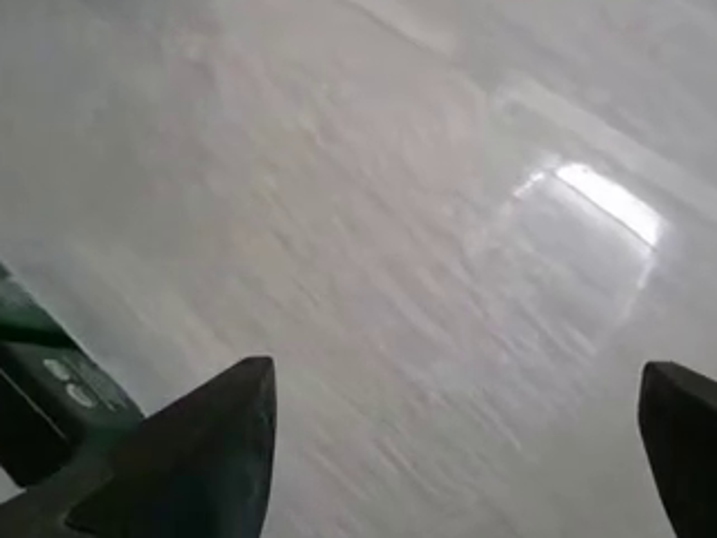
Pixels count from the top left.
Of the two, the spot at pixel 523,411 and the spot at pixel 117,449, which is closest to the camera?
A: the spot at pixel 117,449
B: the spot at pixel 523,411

A

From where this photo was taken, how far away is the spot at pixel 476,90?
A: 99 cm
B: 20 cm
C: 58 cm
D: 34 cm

D

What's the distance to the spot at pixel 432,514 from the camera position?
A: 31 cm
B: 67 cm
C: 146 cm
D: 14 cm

A

